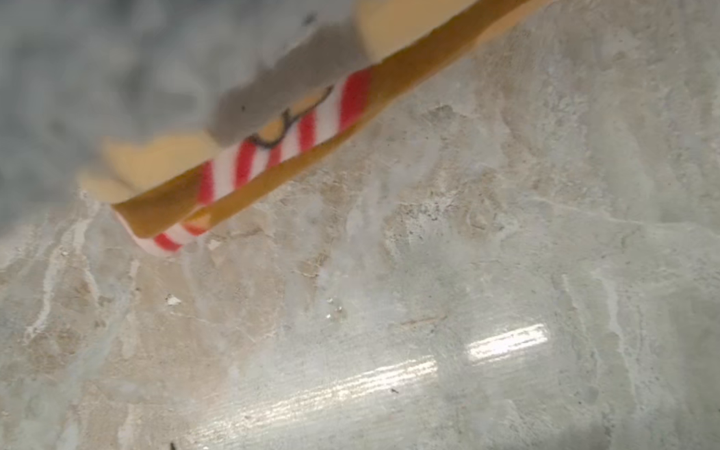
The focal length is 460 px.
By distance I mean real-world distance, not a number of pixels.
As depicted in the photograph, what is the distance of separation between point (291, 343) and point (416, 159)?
0.391 ft

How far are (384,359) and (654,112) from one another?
0.175 metres

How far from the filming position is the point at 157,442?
0.279 meters

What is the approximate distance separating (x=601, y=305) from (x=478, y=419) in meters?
0.086

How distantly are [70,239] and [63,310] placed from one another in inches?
1.72

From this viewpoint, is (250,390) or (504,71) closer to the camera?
(504,71)

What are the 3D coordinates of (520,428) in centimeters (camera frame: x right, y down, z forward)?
(8.6, 10.4, 25.5)

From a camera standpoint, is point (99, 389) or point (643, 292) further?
point (99, 389)

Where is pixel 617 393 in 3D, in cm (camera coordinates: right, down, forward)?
(13.2, 8.2, 24.8)

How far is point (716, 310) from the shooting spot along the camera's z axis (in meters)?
0.238

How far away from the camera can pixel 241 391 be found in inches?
10.58

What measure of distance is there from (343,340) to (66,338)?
0.587ft

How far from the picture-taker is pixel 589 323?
0.804 ft

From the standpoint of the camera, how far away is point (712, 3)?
0.224 m

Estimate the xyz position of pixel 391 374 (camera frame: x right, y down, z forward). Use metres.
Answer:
(0.016, 0.079, 0.259)

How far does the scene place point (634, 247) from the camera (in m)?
0.239

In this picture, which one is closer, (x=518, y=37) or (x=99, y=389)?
(x=518, y=37)

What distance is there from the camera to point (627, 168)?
23.5 cm

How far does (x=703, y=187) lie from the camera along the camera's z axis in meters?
0.233

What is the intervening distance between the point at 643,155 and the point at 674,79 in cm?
3.4

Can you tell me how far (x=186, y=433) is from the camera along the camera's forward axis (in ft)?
0.905
